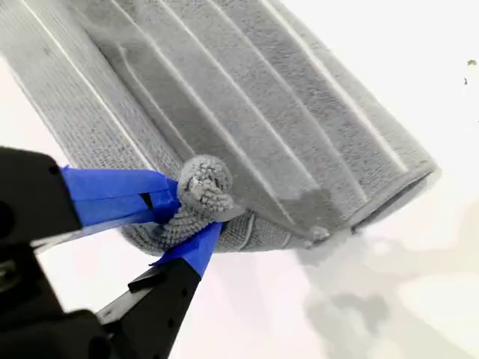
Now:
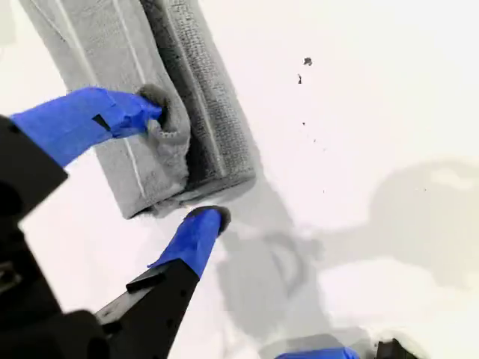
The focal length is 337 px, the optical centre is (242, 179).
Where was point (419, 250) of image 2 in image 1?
out of view
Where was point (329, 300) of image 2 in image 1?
out of view
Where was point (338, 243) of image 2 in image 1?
out of view
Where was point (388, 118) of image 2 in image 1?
out of view
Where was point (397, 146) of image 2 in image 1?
out of view
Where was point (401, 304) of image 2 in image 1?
out of view
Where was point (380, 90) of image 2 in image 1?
out of view
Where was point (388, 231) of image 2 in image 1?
out of view
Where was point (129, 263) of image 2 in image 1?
[287, 312]
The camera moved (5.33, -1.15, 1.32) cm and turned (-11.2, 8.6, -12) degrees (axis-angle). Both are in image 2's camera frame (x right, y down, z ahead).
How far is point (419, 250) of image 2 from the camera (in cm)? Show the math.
Match in image 1: out of view, so can't triangulate
Depth by eye ≈ 14.7 cm
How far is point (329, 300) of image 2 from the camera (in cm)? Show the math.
Match in image 1: out of view, so can't triangulate
Depth by eye ≈ 16.7 cm
